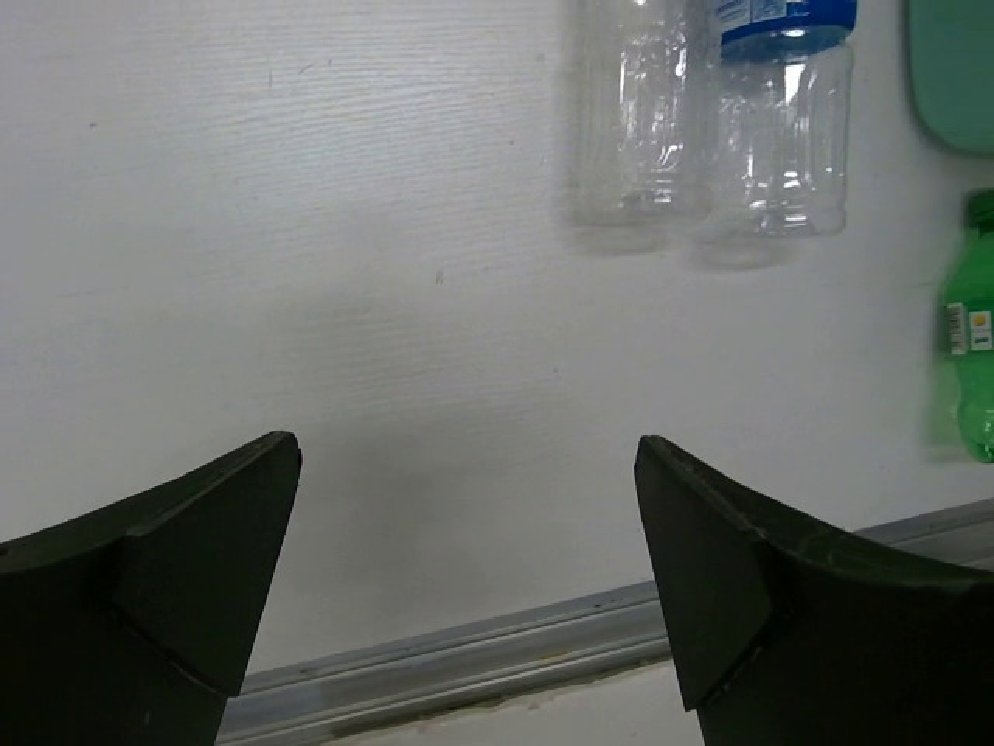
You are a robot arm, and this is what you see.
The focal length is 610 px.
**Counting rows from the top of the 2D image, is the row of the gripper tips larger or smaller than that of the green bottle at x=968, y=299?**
Larger

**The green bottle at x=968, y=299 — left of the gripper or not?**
No

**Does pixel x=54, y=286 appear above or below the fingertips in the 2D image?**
Above

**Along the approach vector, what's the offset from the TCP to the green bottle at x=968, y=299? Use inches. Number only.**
7.1

